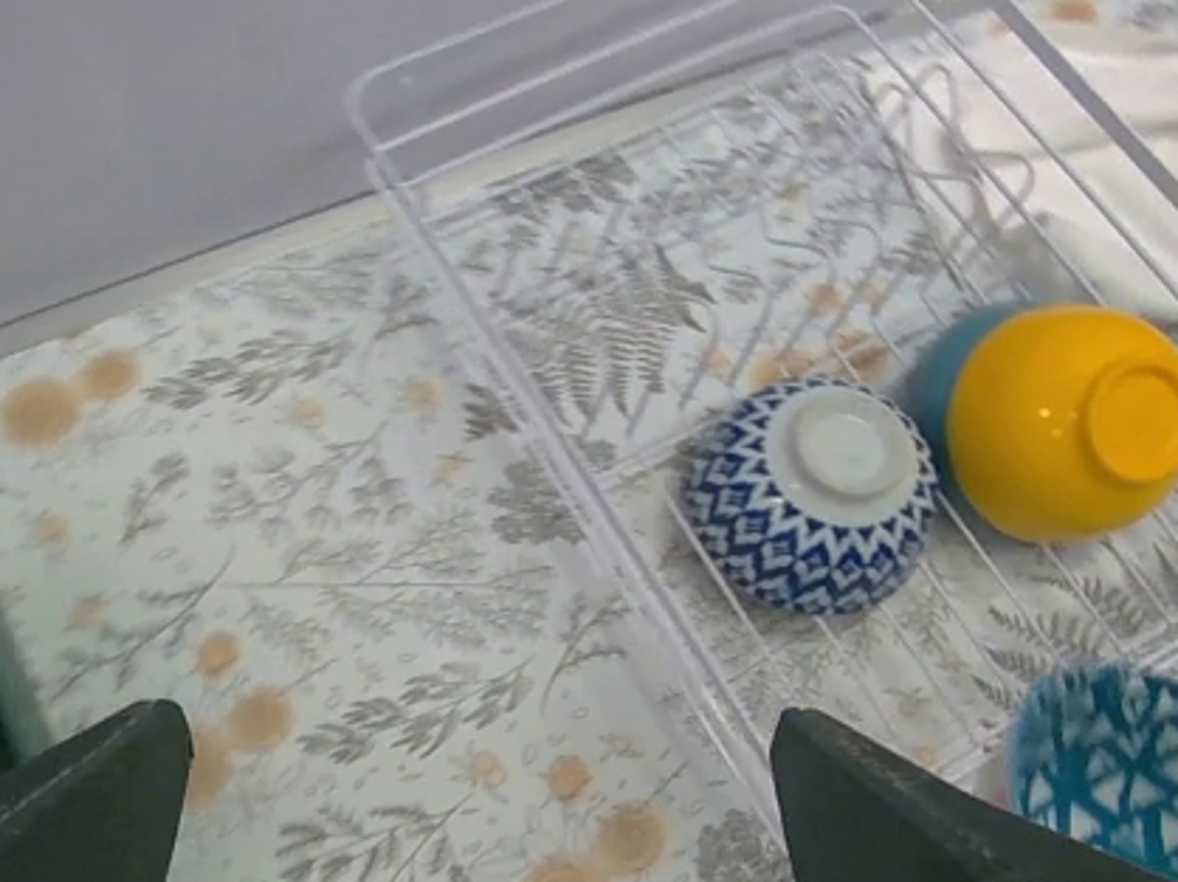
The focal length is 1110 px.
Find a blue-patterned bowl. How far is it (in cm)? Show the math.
Pixel: (813, 480)
Edge pixels: (712, 443), (921, 548)
Apparent size = sqrt((921 - 712)^2 + (548 - 443)^2) = 234 px
Physical size ≈ 10.2 cm
Depth = focal length * physical size / apparent size = 1110 * 10.2 / 234 = 48.4 cm
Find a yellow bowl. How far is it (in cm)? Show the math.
Pixel: (1077, 415)
Edge pixels: (1075, 305), (1075, 539)
Apparent size = 539 - 305 = 234 px
Physical size ≈ 10.3 cm
Depth = focal length * physical size / apparent size = 1110 * 10.3 / 234 = 48.9 cm
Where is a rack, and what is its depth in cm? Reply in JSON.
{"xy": [720, 232], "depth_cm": 60.7}
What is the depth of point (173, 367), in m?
0.57
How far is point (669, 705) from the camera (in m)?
0.52
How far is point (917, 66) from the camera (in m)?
0.65
